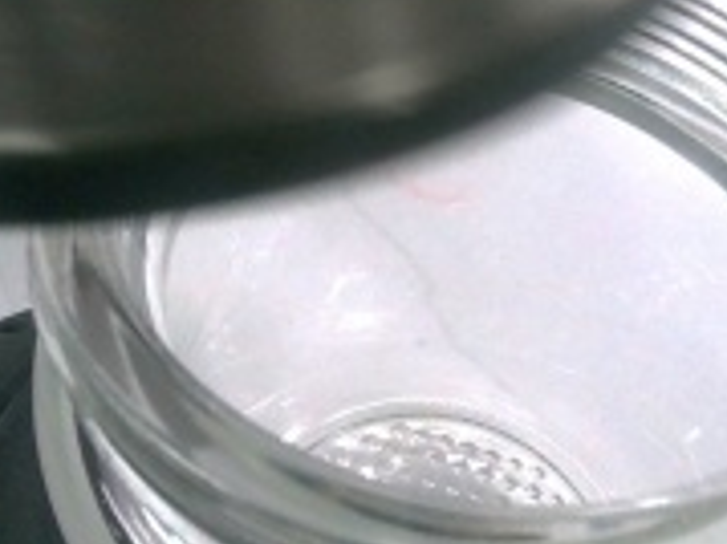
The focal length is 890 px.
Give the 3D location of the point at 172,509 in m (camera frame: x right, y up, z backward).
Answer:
(-0.016, -0.020, -0.074)

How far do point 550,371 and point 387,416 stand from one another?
40 mm

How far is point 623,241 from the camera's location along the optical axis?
223mm

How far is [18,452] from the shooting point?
0.244ft

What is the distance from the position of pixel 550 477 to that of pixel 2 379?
133 mm

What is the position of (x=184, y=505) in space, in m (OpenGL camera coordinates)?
(-0.015, -0.019, -0.073)

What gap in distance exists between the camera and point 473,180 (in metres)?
0.23

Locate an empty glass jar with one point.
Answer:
(505, 481)

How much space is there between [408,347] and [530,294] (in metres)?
0.04

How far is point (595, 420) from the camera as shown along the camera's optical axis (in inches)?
7.59

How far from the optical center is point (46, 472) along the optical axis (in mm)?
78

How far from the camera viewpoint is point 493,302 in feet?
0.69

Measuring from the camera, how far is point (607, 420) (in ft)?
0.63

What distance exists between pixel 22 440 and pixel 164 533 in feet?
0.05

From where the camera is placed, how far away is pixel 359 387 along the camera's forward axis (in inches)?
7.52
